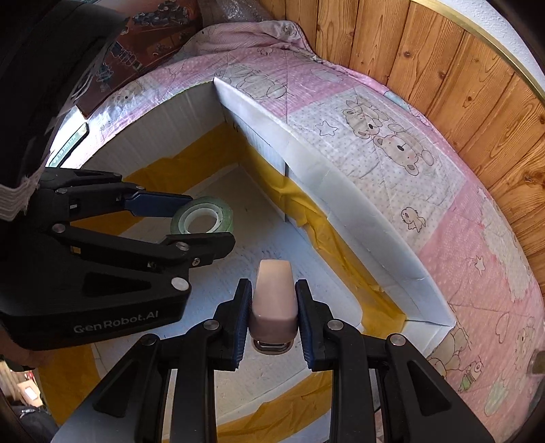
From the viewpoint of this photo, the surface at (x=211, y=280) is 198 millimeters away.
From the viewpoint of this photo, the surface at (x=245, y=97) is 114 millimeters away.
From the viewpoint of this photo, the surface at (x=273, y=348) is 103 millimeters away.
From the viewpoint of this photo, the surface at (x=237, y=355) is 70 millimeters away.
